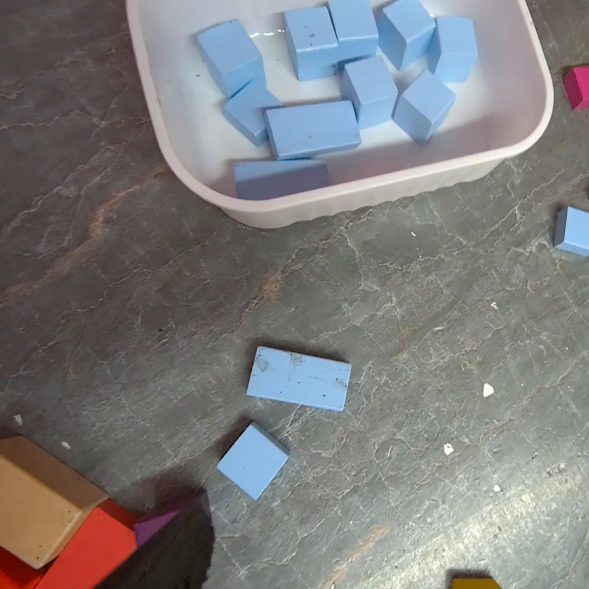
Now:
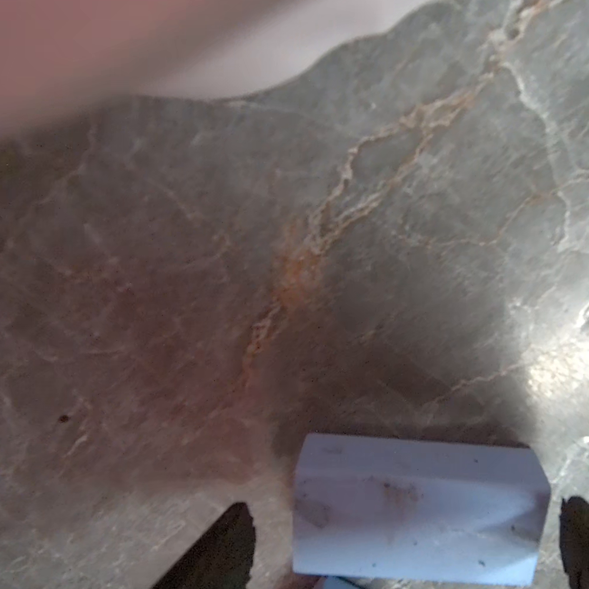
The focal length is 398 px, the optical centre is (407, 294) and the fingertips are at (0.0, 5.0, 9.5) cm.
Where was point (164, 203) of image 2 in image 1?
[230, 256]
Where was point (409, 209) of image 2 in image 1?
[312, 270]
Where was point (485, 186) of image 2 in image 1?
[336, 266]
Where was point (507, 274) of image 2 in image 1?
[342, 294]
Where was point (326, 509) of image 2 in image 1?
[267, 363]
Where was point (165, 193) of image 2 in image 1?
[232, 253]
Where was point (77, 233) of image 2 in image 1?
[197, 262]
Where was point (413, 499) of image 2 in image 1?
[300, 362]
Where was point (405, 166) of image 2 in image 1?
[311, 257]
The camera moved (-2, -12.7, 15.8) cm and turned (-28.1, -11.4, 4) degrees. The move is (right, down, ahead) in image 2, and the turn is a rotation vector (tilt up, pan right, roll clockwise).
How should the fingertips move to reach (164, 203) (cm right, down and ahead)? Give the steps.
Match in image 1: (230, 256)
Lens distortion: small
With the camera's turn undone = (230, 256) rotated by (28.1, 11.4, -4) degrees = (288, 54)
Disparity in y = 54 - 203 = -149 px
Pixels from centre = 54 - 294 = -240 px
Depth = (focal length × move down - pixels from centre × move ahead) / disparity = (398 × (-12.7) - (-240) × 15.8) / (-149) = (-5054.6 - (-3792)) / (-149) = -1262.6 / (-149) = 8.5 cm
Right of the camera = (x - centre x) × depth / focal length = (164 - 407) × 8.5 / 398 = -5.2 cm
Down from the camera = (y - centre y) × depth / focal length = (203 - 294) × 8.5 / 398 = -1.9 cm
Offset = (right, down, depth) - fingertips = (-5.2, -1.9, 8.5) - (0.0, 5.0, 9.5) = (-5.2, -6.9, -1.0) cm
Between the fingers? no
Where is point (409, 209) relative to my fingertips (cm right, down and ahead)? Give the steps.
Match in image 1: (312, 270)
Lens distortion: small
With the camera's turn undone = (312, 270) rotated by (28.1, 11.4, -4) degrees = (377, 59)
Disparity in y = 59 - 209 = -150 px
Pixels from centre = 59 - 294 = -235 px
Depth = (focal length × move down - pixels from centre × move ahead) / disparity = (398 × (-12.7) - (-235) × 15.8) / (-150) = (-5054.6 - (-3713)) / (-150) = -1341.6 / (-150) = 8.9 cm
Right of the camera = (x - centre x) × depth / focal length = (409 - 407) × 8.9 / 398 = 0.0 cm
Down from the camera = (y - centre y) × depth / focal length = (209 - 294) × 8.9 / 398 = -1.9 cm
Offset = (right, down, depth) - fingertips = (0.0, -1.9, 8.9) - (0.0, 5.0, 9.5) = (0.0, -6.9, -0.6) cm
Between the fingers? no
